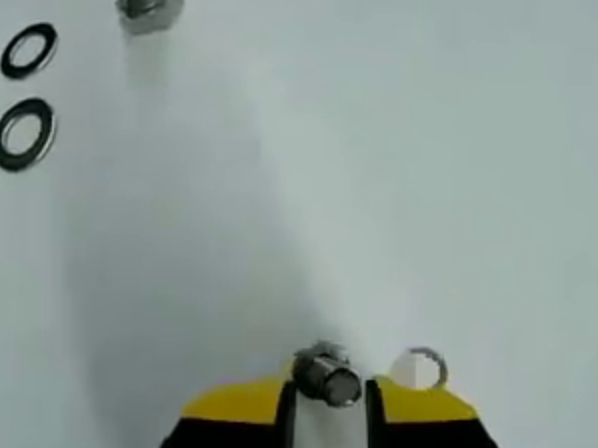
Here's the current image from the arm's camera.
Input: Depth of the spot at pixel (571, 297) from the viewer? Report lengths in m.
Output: The distance from the camera to the spot at pixel (571, 297) is 0.156 metres.
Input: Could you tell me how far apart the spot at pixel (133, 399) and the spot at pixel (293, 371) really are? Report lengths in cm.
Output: From the spot at pixel (133, 399) to the spot at pixel (293, 371) it is 6.0 centimetres.
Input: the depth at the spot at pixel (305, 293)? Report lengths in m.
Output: The estimated depth of the spot at pixel (305, 293) from the camera is 0.152 metres.
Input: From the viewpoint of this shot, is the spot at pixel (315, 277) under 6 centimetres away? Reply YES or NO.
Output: NO
